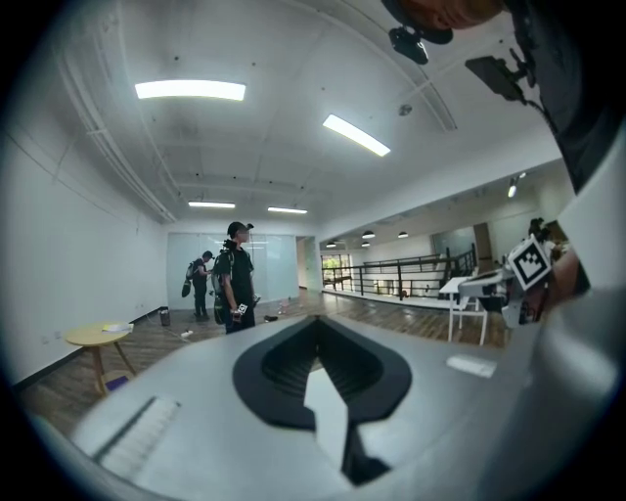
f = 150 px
- Estimate how far from the lens pixel 226,201 is. Answer in meters. Leave out the unit.
= 4.20
- is pixel 334,136 more distant from the lens than pixel 193,225
Yes or no?
= No.
- From where this photo was taken, how far away is pixel 225,157? Answer in meters. Leave out the unit.
= 2.66
